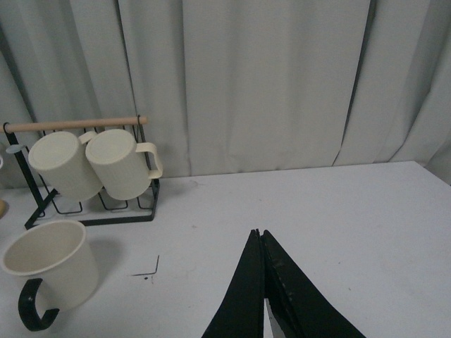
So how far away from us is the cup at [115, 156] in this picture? Maybe 16.5 inches.
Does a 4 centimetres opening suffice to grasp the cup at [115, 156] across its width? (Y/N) N
